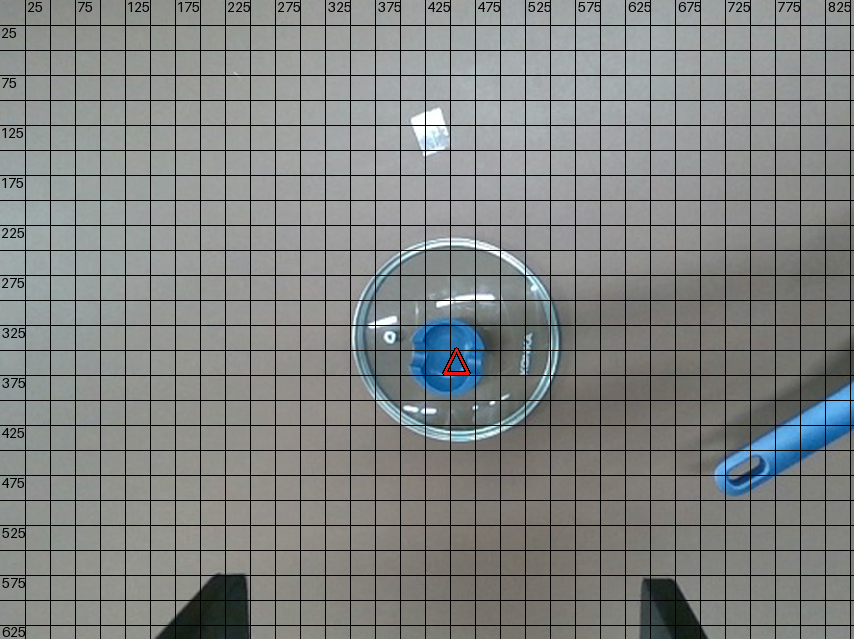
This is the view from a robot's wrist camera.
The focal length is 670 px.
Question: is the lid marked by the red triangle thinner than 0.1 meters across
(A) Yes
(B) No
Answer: B

